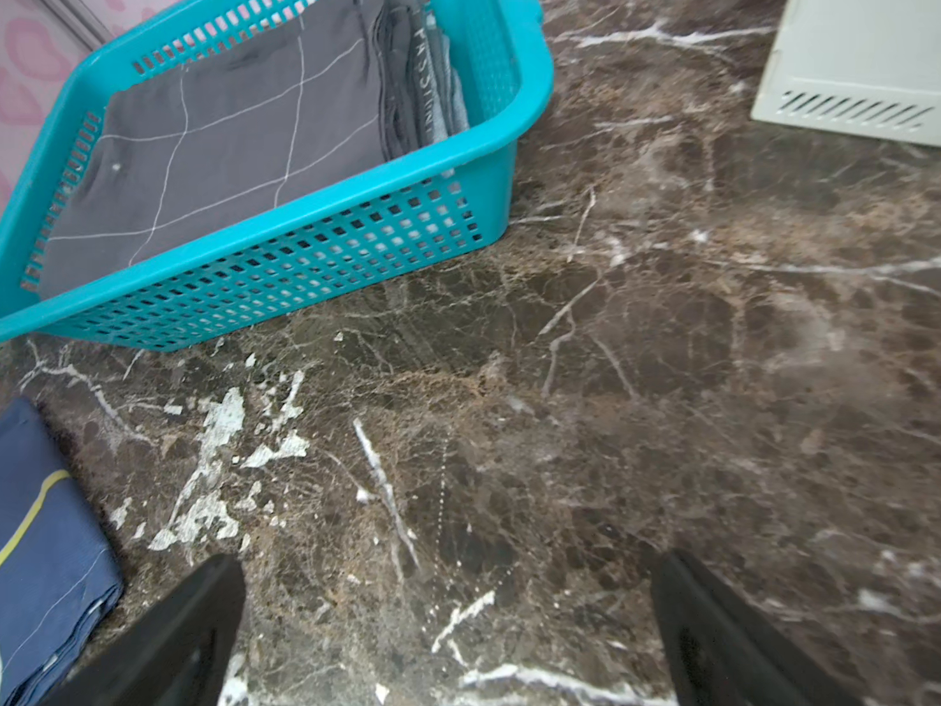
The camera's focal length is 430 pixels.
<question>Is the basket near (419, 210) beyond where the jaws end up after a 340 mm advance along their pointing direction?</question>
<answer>No.</answer>
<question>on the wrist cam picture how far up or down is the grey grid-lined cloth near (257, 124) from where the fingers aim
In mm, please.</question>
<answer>Up by 77 mm.</answer>
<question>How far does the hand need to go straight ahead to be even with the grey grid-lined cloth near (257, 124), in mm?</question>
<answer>~253 mm.</answer>
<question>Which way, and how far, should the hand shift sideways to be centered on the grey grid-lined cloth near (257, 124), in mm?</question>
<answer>Left by 126 mm.</answer>
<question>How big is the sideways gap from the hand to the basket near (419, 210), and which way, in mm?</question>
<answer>Left by 14 mm.</answer>
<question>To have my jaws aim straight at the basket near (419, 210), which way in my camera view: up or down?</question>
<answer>Up.</answer>
